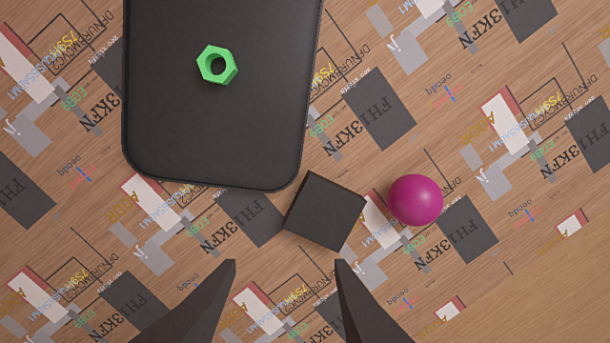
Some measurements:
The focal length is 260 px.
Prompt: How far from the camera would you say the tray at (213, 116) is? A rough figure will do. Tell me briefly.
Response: 28 cm from the camera.

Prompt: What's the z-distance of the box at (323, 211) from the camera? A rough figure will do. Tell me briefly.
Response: 28 cm from the camera.

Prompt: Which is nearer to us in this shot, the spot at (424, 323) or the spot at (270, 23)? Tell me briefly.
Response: the spot at (270, 23)

